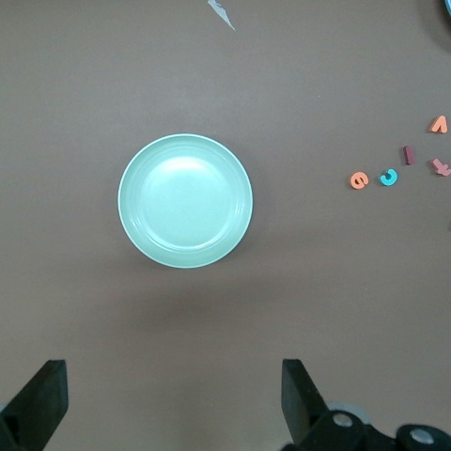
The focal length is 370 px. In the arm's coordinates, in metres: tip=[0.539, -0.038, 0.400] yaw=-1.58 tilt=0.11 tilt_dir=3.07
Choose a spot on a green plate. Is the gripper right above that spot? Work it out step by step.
Green plate: pixel (186, 190)
Going straight down, the gripper lands at: (193, 219)
Gap right in the image ≈ -0.009 m
Gap up in the image ≈ 0.045 m
Image right, in the arm's axes = (cos(yaw), sin(yaw)) = (cos(-1.58), sin(-1.58)) = (-0.009, -1.000)
Image up, in the arm's axes = (-sin(yaw), cos(yaw)) = (1.000, -0.009)
Move = gap right × image right + gap up × image up = -0.009 × (-0.009, -1.000) + 0.045 × (1.000, -0.009) = (0.045, 0.009) m
Goal = tip + move = (0.539, -0.038) + (0.045, 0.009) = (0.584, -0.029) m
Distance to move = √(0.045² + 0.009²) = 0.046 m
Lined up (within 0.02 m)? 0.046 ≥ 0.02, so no
